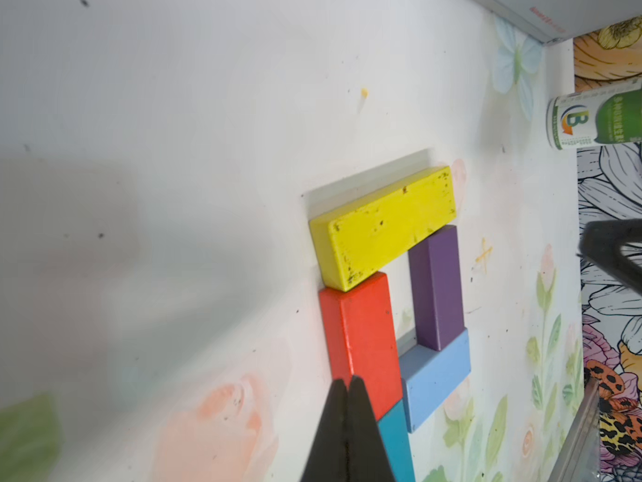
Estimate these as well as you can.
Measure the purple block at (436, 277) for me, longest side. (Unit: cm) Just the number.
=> 6
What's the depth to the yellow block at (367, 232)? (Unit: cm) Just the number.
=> 13
